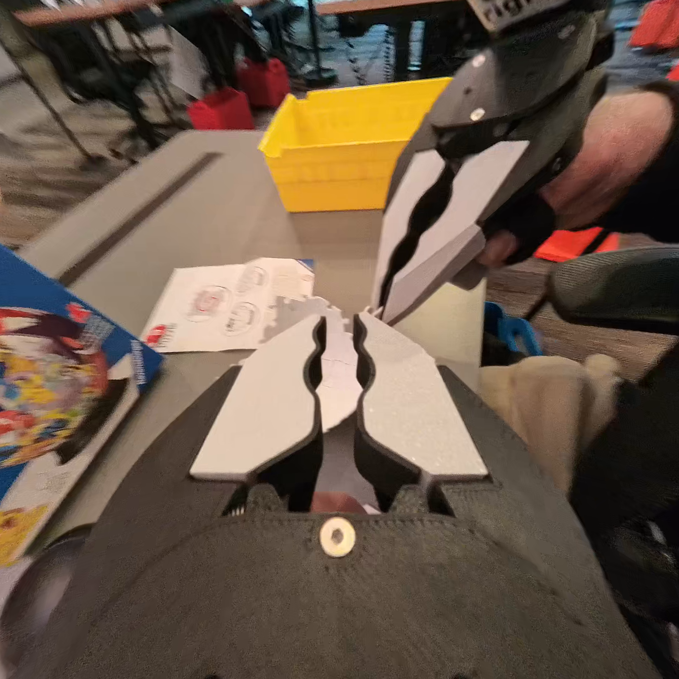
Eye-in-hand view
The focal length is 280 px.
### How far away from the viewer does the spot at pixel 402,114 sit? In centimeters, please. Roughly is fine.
50 centimeters.

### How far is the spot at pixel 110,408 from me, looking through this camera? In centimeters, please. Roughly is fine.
27 centimeters.

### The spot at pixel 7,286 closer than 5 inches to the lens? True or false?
False.

